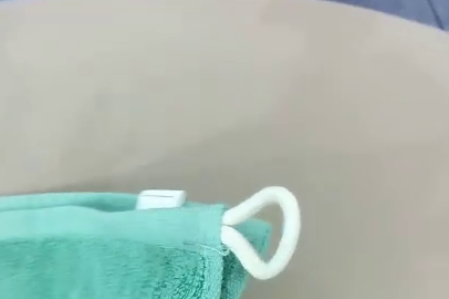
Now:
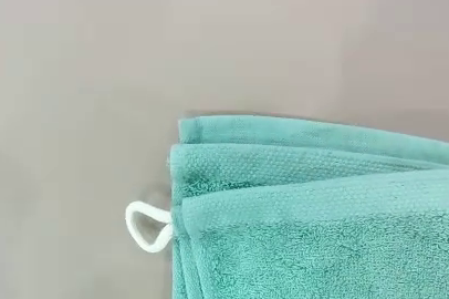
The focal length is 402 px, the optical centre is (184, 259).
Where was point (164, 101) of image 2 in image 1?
out of view
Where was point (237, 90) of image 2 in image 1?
out of view
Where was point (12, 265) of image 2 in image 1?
out of view
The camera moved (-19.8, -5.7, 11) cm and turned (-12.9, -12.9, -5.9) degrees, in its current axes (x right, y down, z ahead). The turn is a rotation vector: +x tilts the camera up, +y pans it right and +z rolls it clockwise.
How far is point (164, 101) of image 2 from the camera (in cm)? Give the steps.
In image 1: out of view, so can't triangulate
Depth by eye ≈ 19.8 cm
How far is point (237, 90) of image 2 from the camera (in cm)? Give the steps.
In image 1: out of view, so can't triangulate
Depth by eye ≈ 18.6 cm
